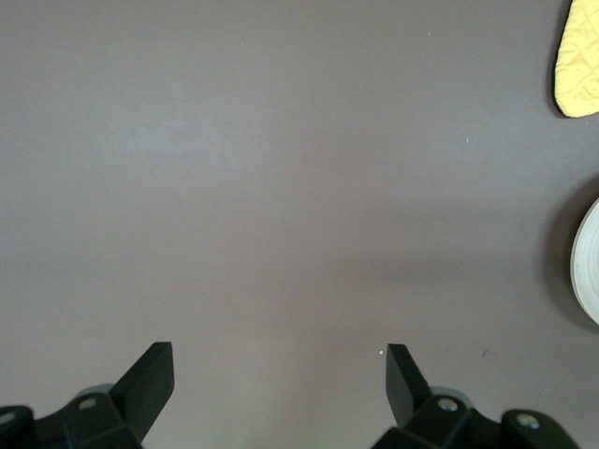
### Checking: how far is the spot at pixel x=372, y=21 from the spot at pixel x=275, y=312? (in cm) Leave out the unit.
50.6

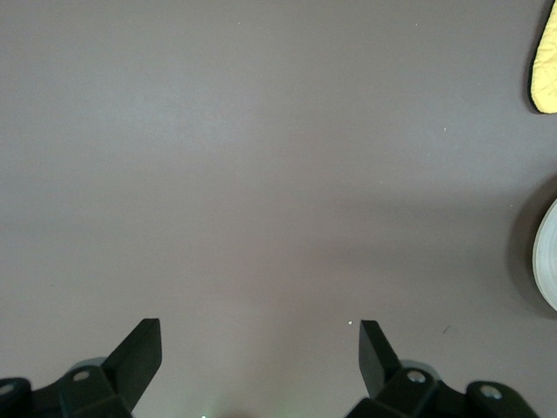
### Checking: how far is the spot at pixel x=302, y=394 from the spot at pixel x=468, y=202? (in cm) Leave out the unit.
49.1

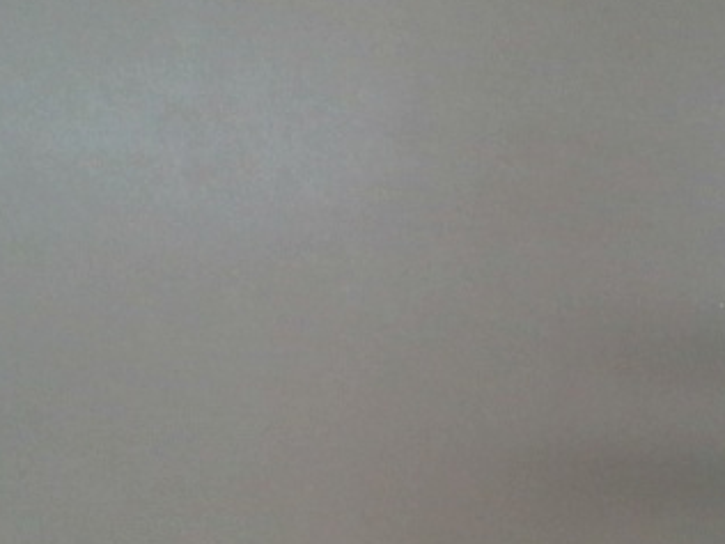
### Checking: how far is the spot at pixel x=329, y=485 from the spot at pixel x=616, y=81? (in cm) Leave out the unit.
34.0

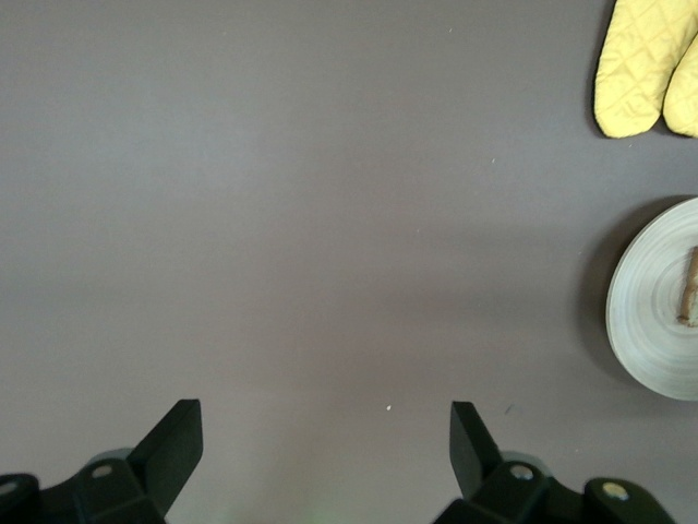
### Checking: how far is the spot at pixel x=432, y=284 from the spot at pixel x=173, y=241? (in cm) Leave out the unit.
37.1

